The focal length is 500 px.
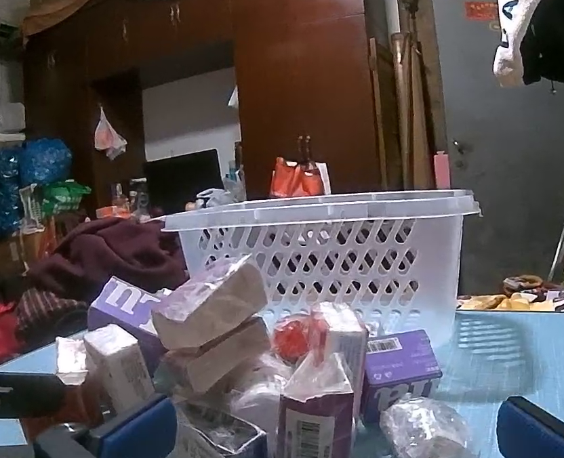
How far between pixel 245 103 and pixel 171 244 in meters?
1.667

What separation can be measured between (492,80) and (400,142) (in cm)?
65.0

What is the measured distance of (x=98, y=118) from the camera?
3414 mm

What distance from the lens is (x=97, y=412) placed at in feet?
0.936

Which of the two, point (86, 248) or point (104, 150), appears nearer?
point (86, 248)

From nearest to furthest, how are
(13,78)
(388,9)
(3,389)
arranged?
(3,389) < (388,9) < (13,78)

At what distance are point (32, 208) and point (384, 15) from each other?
8.562 ft

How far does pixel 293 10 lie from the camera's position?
2.690 m

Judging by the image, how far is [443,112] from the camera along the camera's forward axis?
2.748 metres

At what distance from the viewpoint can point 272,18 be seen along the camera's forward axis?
2.747 m

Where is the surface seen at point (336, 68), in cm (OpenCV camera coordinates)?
(27.9, -87.2, 263.7)

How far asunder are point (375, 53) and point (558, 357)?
2.541 metres

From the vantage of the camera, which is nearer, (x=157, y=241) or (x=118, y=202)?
(x=157, y=241)

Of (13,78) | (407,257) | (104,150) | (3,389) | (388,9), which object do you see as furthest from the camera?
(13,78)

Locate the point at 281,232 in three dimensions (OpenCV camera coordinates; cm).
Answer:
(0.0, 0.3, 43.2)

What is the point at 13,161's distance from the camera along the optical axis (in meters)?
3.259

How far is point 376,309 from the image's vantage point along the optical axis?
417mm

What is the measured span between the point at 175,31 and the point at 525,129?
2.199 meters

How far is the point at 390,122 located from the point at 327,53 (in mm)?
522

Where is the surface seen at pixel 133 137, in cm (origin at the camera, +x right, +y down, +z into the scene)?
(-113.4, -70.9, 370.7)

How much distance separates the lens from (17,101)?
12.466 feet

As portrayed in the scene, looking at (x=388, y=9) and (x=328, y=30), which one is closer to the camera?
(x=328, y=30)

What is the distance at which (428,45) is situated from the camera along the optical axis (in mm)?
2815
